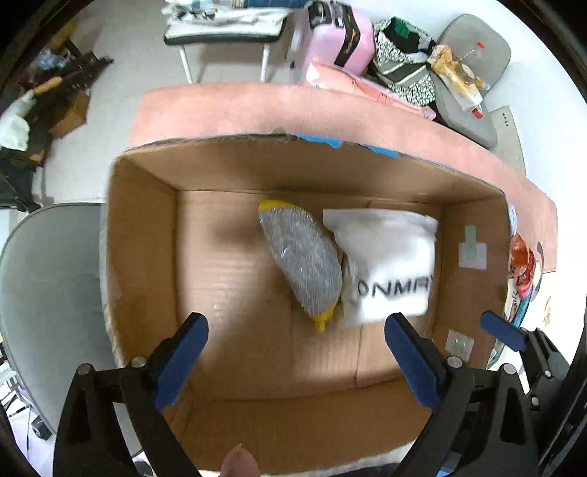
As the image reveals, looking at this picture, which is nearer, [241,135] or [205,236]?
[241,135]

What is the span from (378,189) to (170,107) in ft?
0.833

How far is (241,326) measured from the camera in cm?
21.7

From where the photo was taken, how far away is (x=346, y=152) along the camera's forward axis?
0.125 m

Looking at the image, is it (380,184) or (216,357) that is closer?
(380,184)

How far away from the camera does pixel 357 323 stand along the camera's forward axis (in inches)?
7.65

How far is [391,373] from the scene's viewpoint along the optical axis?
0.252 metres

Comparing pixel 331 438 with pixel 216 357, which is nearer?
pixel 331 438

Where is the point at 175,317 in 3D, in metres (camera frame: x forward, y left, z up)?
(0.195, 0.120, -0.069)

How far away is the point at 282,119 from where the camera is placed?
0.219 meters

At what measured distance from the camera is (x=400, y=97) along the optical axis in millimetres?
641

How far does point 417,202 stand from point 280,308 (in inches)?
7.94

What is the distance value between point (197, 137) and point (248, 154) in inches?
1.32

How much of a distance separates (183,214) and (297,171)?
12.0 centimetres

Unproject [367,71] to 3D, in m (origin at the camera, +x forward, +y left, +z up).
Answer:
(0.622, -0.274, 0.673)

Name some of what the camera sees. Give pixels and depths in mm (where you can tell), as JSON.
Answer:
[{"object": "silver-and-yellow scrub sponge", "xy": [302, 264], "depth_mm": 192}, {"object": "pink suitcase", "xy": [330, 33]}, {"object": "open cardboard box", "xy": [146, 257], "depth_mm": 145}, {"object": "grey chair", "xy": [48, 293]}]

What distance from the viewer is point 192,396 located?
203mm

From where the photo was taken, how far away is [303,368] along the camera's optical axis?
0.231 metres
